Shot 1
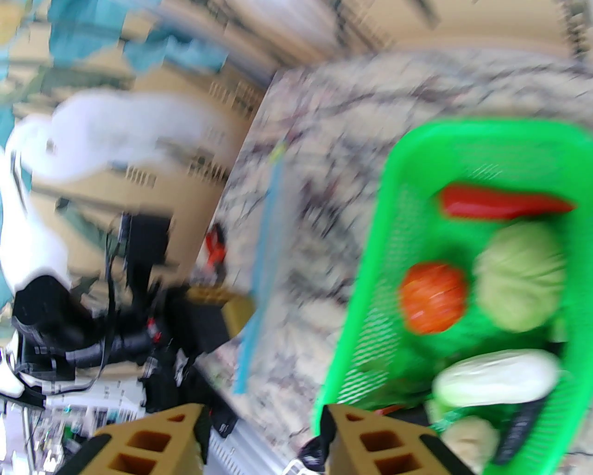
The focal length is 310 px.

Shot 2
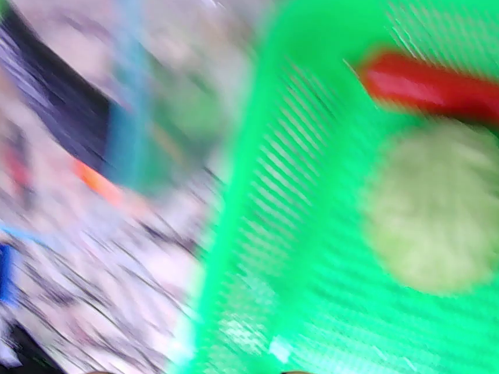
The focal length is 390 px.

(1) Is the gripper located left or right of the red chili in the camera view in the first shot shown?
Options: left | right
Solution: left
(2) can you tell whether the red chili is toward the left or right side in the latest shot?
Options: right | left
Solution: right
